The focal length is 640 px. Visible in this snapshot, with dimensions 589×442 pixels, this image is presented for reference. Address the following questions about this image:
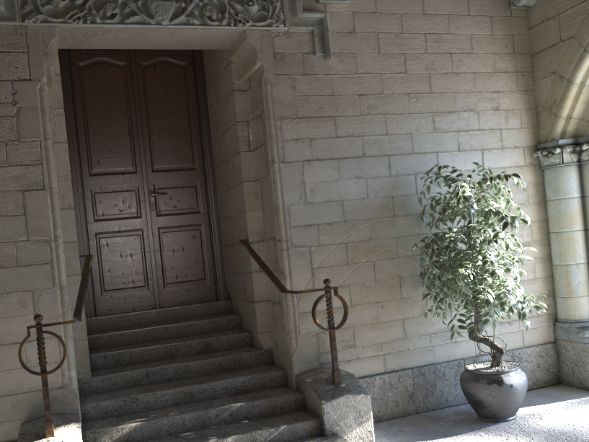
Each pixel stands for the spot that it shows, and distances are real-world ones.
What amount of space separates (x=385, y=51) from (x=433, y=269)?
1506 millimetres

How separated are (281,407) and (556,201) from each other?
7.91 feet

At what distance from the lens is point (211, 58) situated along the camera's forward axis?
480cm

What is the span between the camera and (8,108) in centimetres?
346

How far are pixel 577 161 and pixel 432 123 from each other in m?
1.07

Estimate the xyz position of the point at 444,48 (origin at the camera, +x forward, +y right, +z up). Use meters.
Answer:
(4.44, 1.03, 1.18)

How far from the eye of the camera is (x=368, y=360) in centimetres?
410

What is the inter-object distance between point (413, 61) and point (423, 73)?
4.1 inches

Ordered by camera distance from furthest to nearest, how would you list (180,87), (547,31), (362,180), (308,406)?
(180,87) > (547,31) > (362,180) > (308,406)

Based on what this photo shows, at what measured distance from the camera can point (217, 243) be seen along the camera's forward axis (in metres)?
5.00

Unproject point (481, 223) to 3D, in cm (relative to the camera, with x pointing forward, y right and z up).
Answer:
(386, 113, -2)

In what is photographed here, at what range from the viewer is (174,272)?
490cm

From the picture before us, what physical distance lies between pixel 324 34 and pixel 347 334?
1.92 metres

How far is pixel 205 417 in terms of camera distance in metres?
3.60

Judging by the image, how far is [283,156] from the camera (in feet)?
13.1

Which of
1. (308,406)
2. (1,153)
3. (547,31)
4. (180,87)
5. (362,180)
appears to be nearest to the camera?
(1,153)

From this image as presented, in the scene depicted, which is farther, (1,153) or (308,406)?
(308,406)

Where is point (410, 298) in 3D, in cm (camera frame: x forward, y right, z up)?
(424, 77, -51)

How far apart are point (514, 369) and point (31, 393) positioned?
278 centimetres

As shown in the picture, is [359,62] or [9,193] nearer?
[9,193]

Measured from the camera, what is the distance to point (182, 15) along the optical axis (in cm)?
379

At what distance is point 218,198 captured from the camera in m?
4.99

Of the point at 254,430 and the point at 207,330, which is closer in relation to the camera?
the point at 254,430
